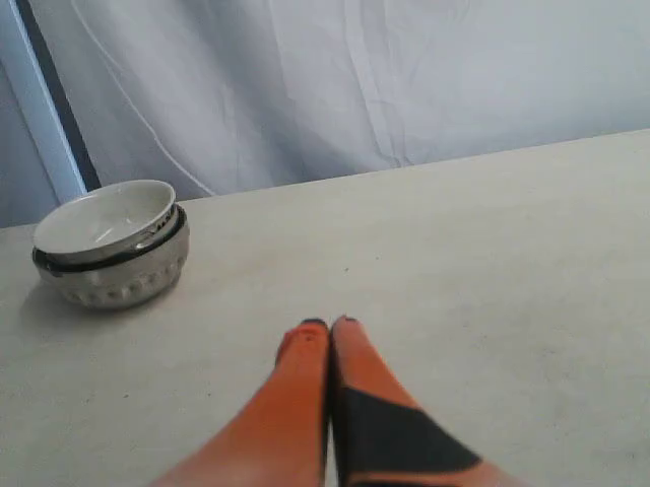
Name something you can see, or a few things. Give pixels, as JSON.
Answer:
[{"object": "bowl", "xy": [110, 240]}]

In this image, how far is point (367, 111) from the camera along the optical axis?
721 mm

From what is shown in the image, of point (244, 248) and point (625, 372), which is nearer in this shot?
point (625, 372)

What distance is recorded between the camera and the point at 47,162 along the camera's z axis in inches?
31.24

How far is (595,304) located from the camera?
404 millimetres

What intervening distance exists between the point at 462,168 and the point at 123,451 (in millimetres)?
530

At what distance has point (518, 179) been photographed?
0.63m

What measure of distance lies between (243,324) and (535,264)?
272 millimetres

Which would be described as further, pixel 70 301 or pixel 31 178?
pixel 31 178

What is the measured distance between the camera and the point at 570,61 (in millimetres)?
710

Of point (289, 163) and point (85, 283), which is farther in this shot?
point (289, 163)

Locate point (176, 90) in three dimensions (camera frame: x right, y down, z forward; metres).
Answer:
(-0.201, -0.177, 0.685)

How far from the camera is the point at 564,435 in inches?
11.94

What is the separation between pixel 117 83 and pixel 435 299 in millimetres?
505

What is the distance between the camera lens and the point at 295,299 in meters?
0.46

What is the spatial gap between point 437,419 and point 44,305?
386 mm

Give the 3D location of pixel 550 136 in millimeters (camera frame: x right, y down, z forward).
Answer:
(346, -128, 767)

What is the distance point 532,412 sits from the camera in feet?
1.05
